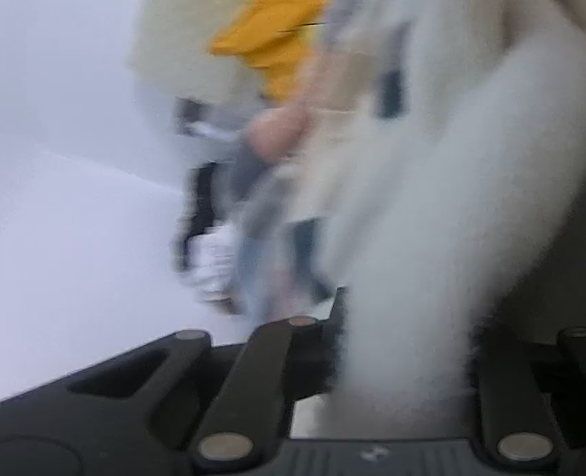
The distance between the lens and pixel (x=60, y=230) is 161.4 cm.
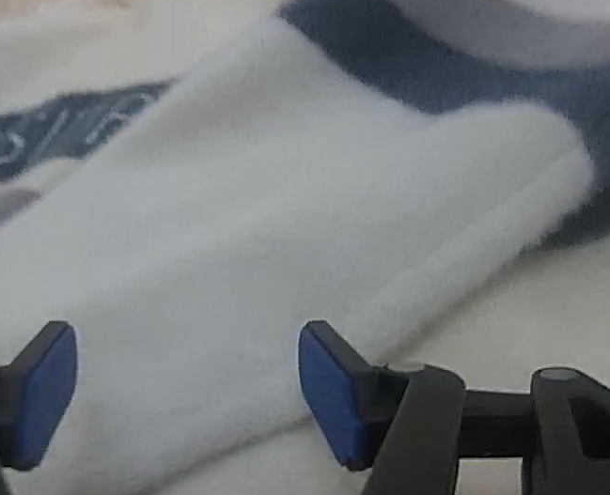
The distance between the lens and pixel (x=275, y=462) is 16.8 cm.
